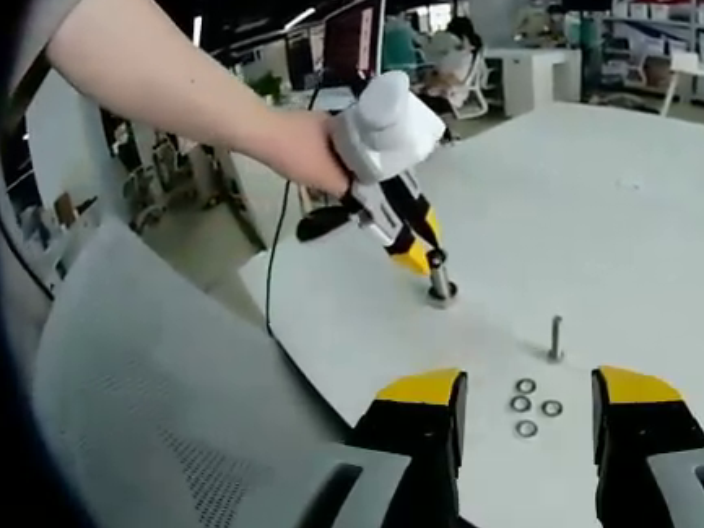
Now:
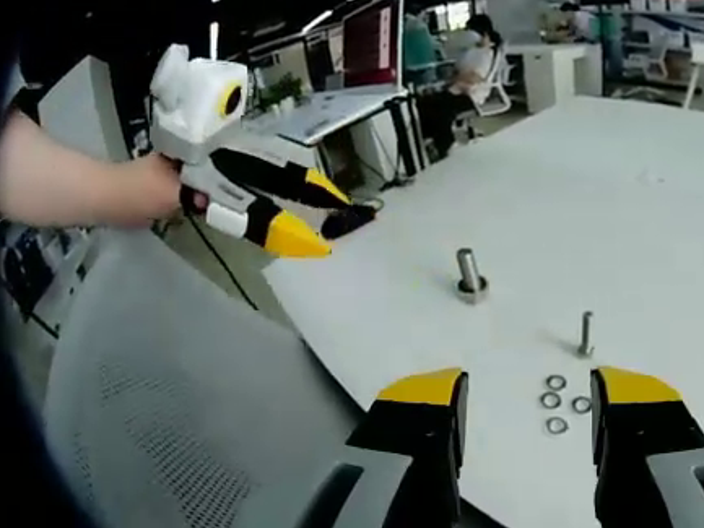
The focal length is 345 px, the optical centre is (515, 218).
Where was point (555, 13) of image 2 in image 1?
[537, 18]
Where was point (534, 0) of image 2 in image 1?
[516, 4]
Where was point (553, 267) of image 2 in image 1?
[524, 272]
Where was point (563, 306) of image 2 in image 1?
[534, 309]
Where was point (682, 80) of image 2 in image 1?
[660, 87]
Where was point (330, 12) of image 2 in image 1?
[313, 10]
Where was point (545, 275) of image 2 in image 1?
[516, 280]
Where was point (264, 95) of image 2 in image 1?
hidden
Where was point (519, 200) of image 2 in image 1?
[492, 205]
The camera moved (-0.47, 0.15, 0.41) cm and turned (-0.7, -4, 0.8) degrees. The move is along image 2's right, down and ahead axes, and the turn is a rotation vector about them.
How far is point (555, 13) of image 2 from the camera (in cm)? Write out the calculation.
Same point in image 1: (537, 18)
Lens distortion: too large to triangulate
Depth: about 448.4 cm
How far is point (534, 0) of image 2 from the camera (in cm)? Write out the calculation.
Same point in image 1: (516, 4)
Lens distortion: too large to triangulate
Depth: about 530.5 cm
